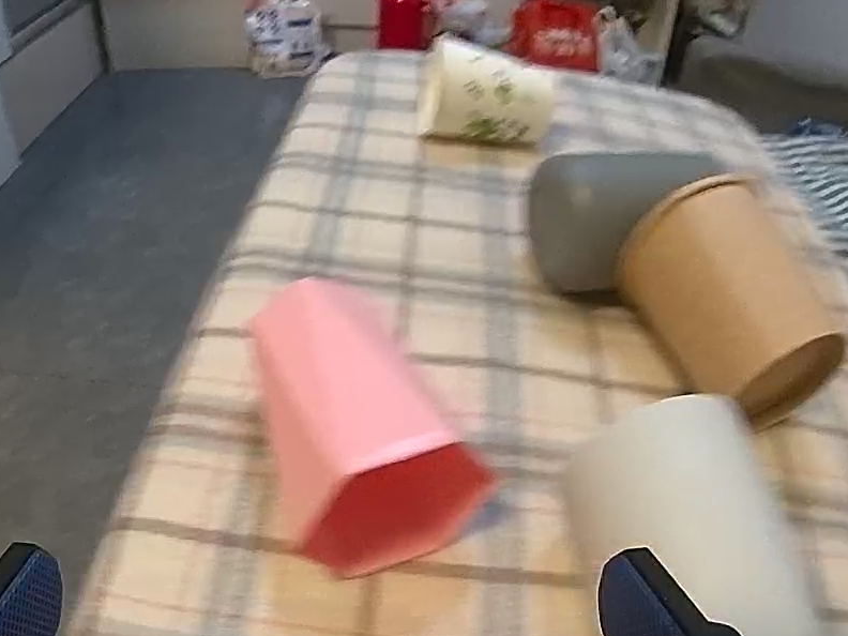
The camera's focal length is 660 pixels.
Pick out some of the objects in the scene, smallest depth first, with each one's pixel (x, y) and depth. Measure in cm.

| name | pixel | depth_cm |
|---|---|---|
| pink hexagonal cup | [373, 474] | 18.1 |
| brown paper cup | [708, 268] | 23.7 |
| white cylindrical container | [469, 91] | 38.9 |

